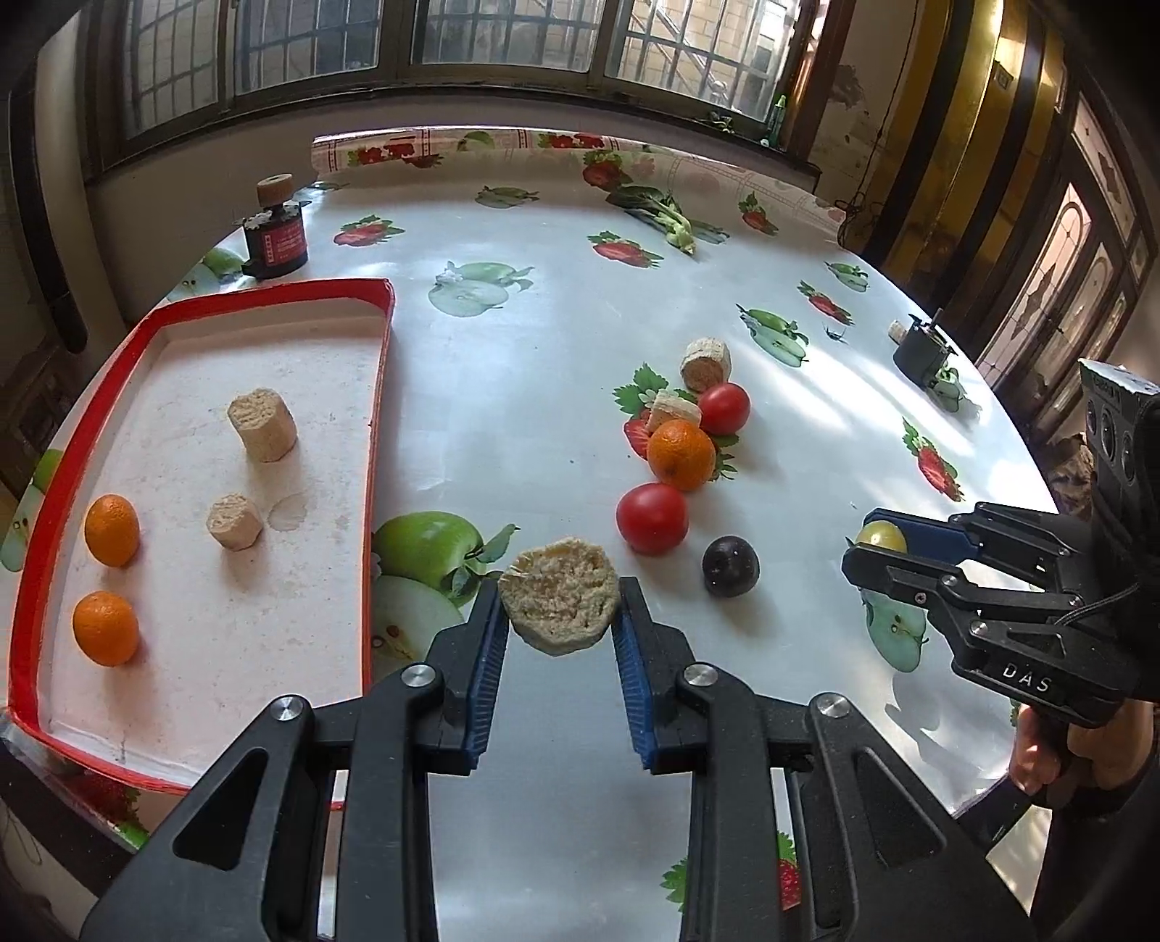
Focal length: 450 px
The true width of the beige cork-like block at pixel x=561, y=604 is 28 millimetres.
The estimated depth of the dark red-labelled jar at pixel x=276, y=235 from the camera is 290 millimetres.
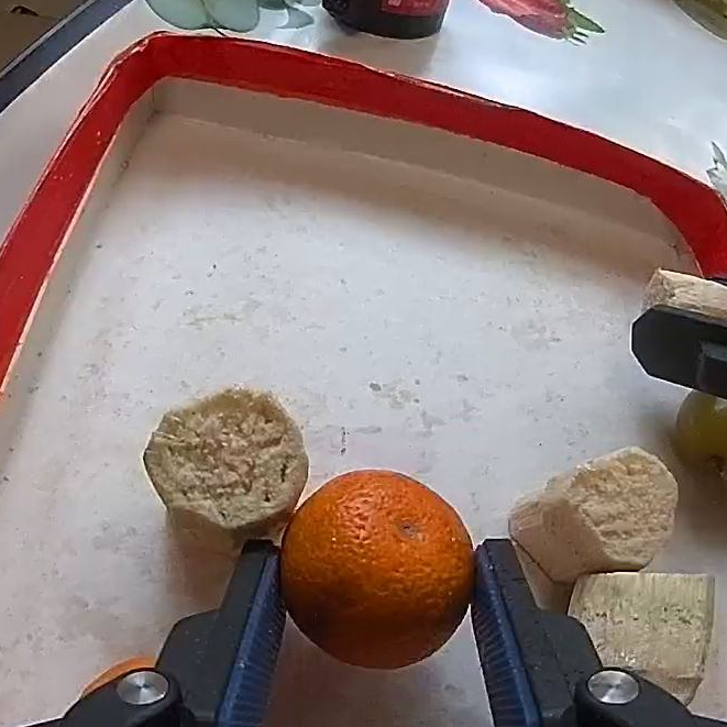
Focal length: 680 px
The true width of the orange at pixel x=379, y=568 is 33 millimetres.
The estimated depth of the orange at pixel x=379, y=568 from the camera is 107 millimetres.
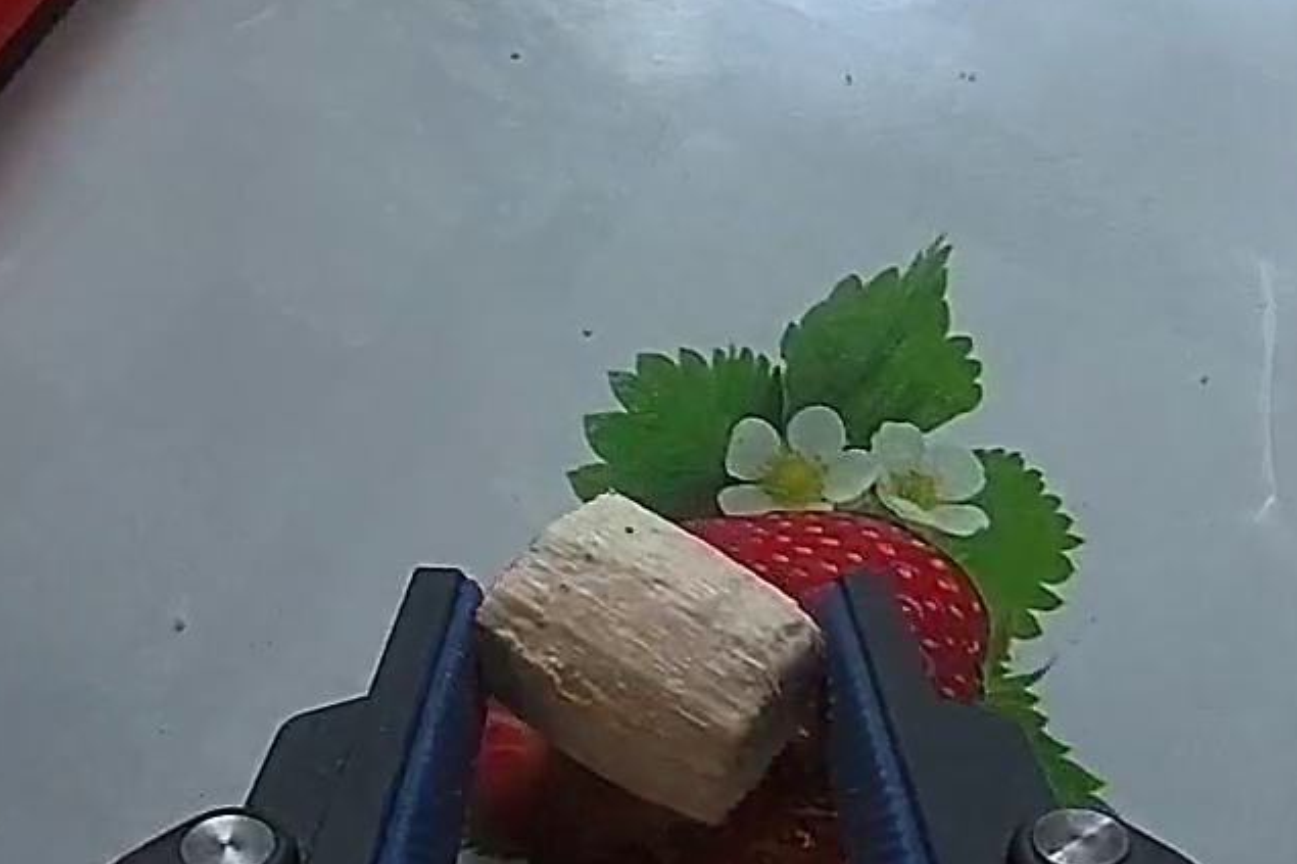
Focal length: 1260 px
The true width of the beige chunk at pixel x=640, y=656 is 31 millimetres.
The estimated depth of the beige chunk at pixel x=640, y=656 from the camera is 111 millimetres.
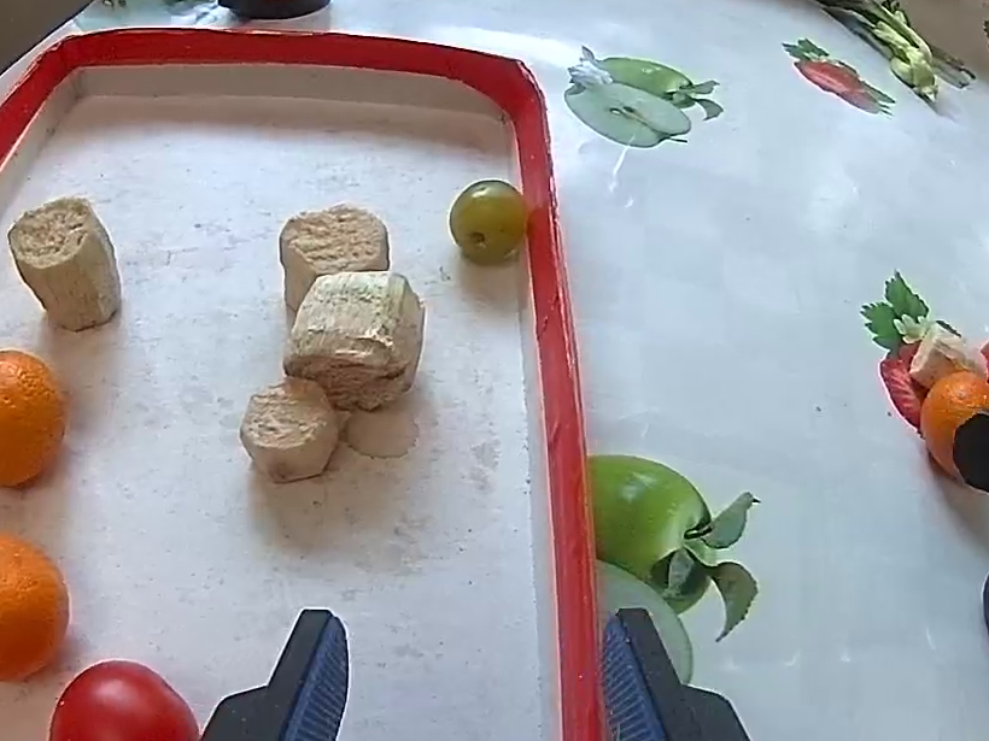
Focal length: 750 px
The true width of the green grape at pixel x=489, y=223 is 26 millimetres.
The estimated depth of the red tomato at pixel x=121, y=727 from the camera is 126 millimetres.
